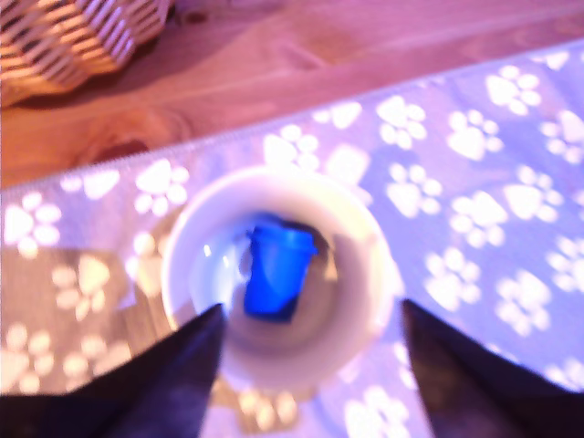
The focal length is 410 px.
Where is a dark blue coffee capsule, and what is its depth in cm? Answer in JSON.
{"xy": [276, 271], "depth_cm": 19.3}
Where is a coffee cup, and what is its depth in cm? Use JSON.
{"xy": [361, 282], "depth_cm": 16.2}
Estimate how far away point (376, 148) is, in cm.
24.0
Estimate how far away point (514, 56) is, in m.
0.259
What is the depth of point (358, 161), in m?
0.237
